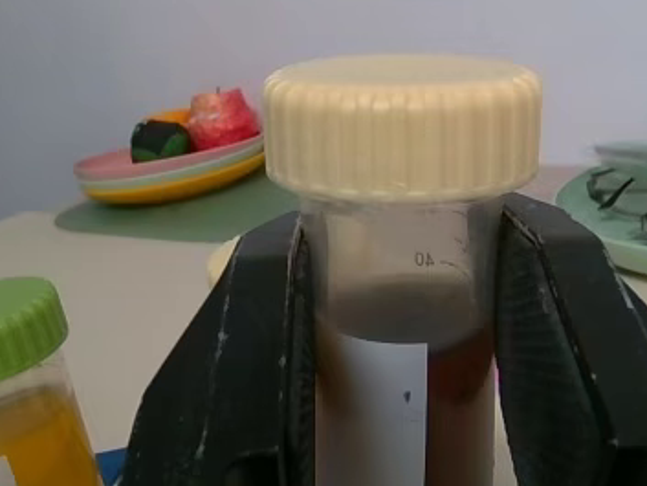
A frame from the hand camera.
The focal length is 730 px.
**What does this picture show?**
A black gripper holds a clear tube of dark liquid with a cream ribbed cap above a table, with a green-capped container of orange liquid on the left and stacked colorful plates behind.

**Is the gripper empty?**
No, it is holding a capped tube.

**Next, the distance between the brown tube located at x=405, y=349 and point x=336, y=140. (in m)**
roughly 0.027 m

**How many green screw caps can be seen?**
One

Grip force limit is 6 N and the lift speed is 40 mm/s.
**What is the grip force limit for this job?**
6 N

